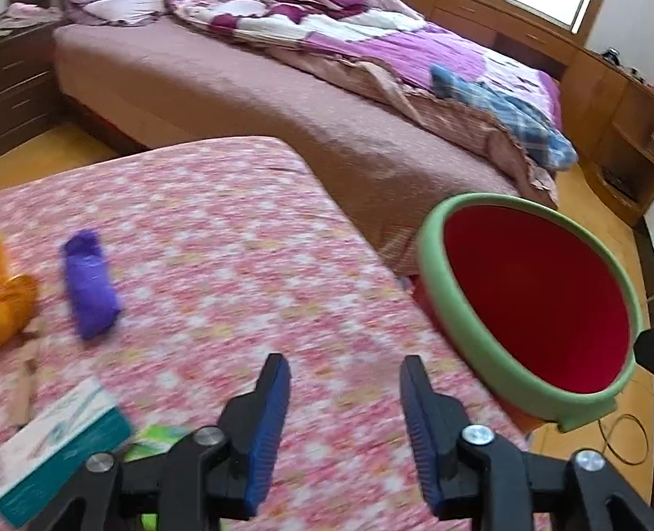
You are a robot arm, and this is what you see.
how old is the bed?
can't tell from the photo
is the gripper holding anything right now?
no, the jaws are open and empty
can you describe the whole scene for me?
it's a bedroom seen from above a surface with a pink floral cover, with a purple packet, something orange and a teal and white box on it. a bin with a green rim and red inside stands to the right, and a bed with rumpled purple and white bedding is behind. two dark gripper jaws poke in from the bottom.
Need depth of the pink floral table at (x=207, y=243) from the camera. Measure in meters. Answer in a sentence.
The image puts the pink floral table at (x=207, y=243) at a depth of 0.282 m.
